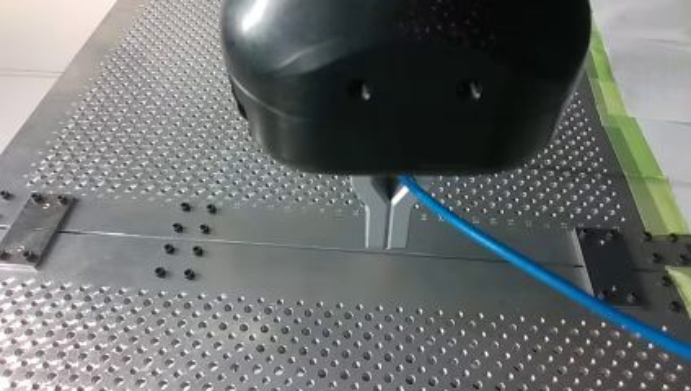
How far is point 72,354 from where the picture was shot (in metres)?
0.457

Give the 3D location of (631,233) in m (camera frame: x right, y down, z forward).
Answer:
(0.319, 0.026, 0.566)

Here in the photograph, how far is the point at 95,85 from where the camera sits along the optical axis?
2.369 ft

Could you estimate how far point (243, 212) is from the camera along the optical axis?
573mm

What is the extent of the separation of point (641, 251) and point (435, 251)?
0.227m

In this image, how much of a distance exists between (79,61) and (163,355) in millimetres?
532

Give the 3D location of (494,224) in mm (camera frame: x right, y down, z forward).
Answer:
(165, 15, 571)

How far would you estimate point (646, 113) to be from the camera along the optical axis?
711 millimetres

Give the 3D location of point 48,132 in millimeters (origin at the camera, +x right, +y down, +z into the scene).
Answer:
(-399, -103, 654)

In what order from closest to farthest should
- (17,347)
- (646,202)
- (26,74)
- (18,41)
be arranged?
1. (17,347)
2. (646,202)
3. (26,74)
4. (18,41)

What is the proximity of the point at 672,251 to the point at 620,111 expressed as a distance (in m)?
0.249

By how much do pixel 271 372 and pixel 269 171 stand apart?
25.9cm

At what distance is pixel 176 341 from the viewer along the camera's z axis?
1.546 feet

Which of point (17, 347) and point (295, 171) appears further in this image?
point (295, 171)

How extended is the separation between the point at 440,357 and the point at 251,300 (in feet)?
0.633

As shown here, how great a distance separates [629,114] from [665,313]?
32.6 cm

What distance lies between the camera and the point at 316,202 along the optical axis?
586 millimetres

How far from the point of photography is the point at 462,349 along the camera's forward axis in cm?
47.0

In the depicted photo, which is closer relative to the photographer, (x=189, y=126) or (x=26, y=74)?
(x=189, y=126)

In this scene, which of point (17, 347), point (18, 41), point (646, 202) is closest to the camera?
point (17, 347)

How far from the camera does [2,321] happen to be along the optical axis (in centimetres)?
47.8

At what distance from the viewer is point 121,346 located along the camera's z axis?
46.4 cm

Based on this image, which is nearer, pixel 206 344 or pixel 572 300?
pixel 206 344
